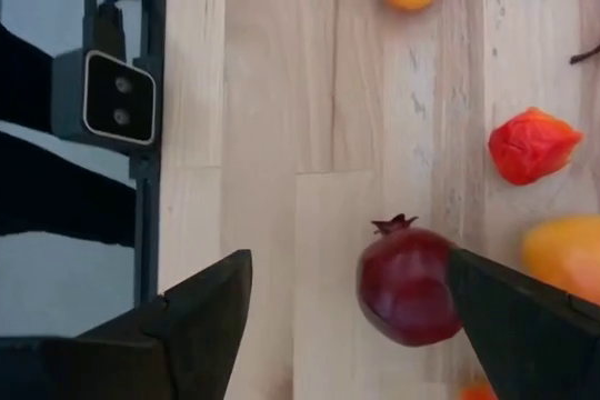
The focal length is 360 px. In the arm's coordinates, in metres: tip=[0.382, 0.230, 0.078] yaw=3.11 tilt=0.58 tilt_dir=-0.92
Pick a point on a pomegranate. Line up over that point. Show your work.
Pomegranate: pixel (408, 282)
Spot straight below the gripper: (376, 257)
Gap right in the picture ≈ 0.012 m
Gap up in the picture ≈ -0.009 m
Picture right, in the arm's axes = (cos(yaw), sin(yaw)) = (cos(3.11), sin(3.11)) = (-1.000, 0.032)
Picture up, in the arm's axes = (-sin(yaw), cos(yaw)) = (-0.032, -1.000)
Move = gap right · picture right + gap up · picture up = 0.012 · (-1.000, 0.032) + (-0.009) · (-0.032, -1.000) = (-0.012, 0.009) m
Goal = tip + move = (0.382, 0.230) + (-0.012, 0.009) = (0.370, 0.239) m
Length of the move = √((-0.012)² + 0.009²) = 0.015 m
Lined up already (within 0.02 m)? 0.015 < 0.02, so yes
